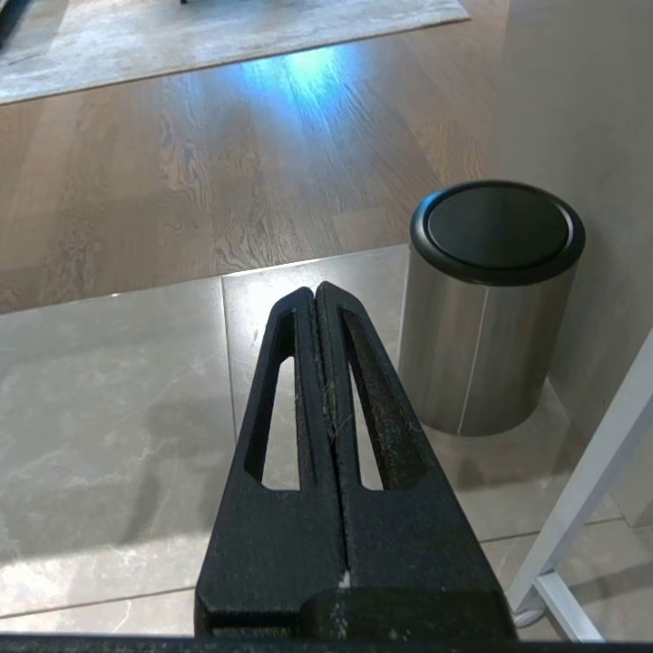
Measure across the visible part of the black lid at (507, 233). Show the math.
Actual size ≈ 19.5 cm
Endpoints: (411, 233), (583, 233)
Apparent size = 583 - 411 = 172 px
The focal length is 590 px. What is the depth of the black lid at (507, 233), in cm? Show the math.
Depth = focal length × actual size / apparent size = 590 × 19.5 / 172 = 66.9 cm
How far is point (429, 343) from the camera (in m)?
0.77
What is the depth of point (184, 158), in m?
1.43
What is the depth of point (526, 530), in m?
0.74
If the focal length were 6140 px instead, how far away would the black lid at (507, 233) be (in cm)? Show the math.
Depth = focal length × actual size / apparent size = 6140 × 19.5 / 172 = 696.1 cm
